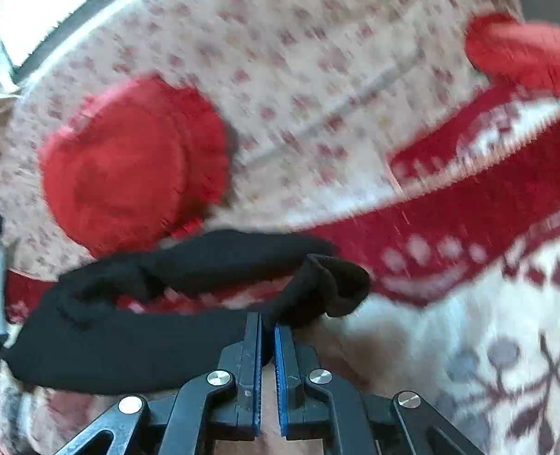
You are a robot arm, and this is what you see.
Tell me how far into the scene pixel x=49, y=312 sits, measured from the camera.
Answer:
That's 316 millimetres.
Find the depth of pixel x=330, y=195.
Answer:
Estimated at 442 millimetres.
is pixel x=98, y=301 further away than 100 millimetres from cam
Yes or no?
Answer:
Yes
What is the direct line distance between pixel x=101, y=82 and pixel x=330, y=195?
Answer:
Close to 543 millimetres.
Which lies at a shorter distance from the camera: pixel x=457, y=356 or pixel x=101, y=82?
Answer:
The nearer one is pixel x=457, y=356.
